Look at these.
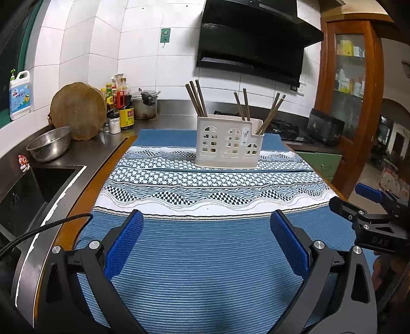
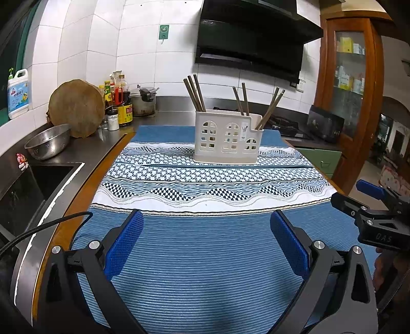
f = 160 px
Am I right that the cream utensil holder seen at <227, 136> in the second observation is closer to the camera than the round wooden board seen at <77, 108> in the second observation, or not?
Yes
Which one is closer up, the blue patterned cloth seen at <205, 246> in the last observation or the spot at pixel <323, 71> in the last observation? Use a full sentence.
Comparing how far the blue patterned cloth seen at <205, 246> in the last observation and the spot at pixel <323, 71> in the last observation are from the camera, the nearer is the blue patterned cloth seen at <205, 246> in the last observation.
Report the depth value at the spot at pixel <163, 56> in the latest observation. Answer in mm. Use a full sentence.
The spot at pixel <163, 56> in the latest observation is at a depth of 935 millimetres.
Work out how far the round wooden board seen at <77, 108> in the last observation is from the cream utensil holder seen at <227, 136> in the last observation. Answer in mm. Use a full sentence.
The round wooden board seen at <77, 108> in the last observation and the cream utensil holder seen at <227, 136> in the last observation sit about 720 millimetres from each other.
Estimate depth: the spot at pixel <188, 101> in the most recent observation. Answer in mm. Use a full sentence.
The range from the camera to the spot at pixel <188, 101> in the most recent observation is 1130 millimetres.
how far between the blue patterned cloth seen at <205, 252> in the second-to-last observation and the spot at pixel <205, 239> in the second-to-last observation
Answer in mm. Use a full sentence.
The estimated distance from the spot at pixel <205, 239> in the second-to-last observation to the blue patterned cloth seen at <205, 252> in the second-to-last observation is 25 millimetres.
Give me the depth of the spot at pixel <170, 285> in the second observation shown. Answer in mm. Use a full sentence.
Measured from the camera, the spot at pixel <170, 285> in the second observation shown is 168 millimetres away.
